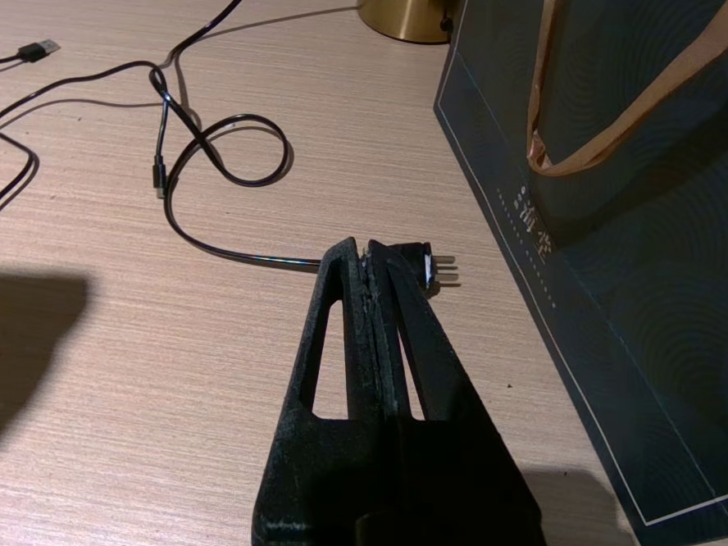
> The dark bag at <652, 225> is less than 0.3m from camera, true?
yes
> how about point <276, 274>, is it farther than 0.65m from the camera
no
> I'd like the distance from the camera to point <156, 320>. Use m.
0.287m
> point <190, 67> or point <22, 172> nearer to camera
point <22, 172>
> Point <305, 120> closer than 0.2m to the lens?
no
